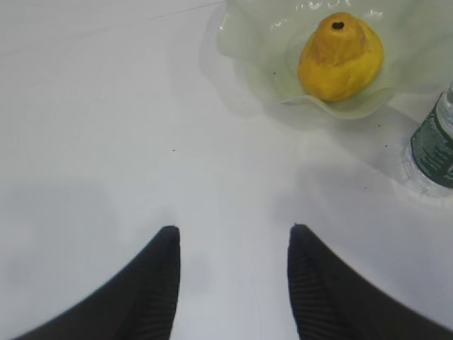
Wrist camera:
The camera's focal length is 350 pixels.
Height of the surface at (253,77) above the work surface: 4.2 cm
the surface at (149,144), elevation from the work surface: 0.0 cm
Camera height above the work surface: 29.3 cm
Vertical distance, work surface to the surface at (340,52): 6.8 cm
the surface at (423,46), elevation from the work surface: 2.4 cm
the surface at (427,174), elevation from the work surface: 3.2 cm
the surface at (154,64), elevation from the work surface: 0.0 cm
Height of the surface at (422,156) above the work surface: 4.1 cm
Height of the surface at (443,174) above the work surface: 4.4 cm
